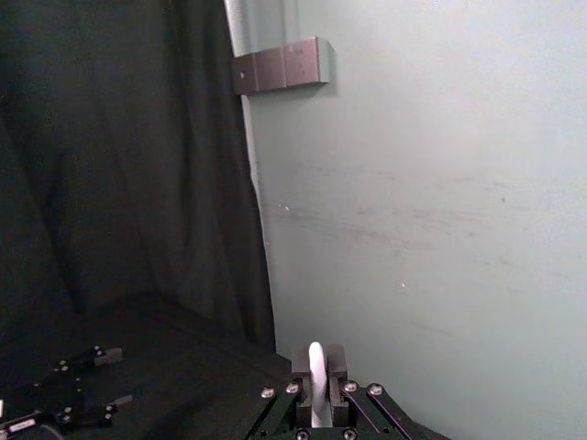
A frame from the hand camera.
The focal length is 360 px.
<question>From the camera's point of view, how much farther is the dark curtain at (119, 156) than the spot at pixel (553, 203) in cm?</question>
<answer>My estimate is 26.4 cm.</answer>
<question>Checking: how far is the spot at pixel (243, 147) from my camera right now in cm?</question>
<answer>The depth is 95.4 cm.</answer>
<question>Tell me if the spot at pixel (68, 264) is beyond 200 cm from the camera.</question>
<answer>nope</answer>
<question>How far is the dark curtain at (119, 156) located from the spot at pixel (243, 147) in cm?</question>
<answer>That's roughly 30.1 cm.</answer>
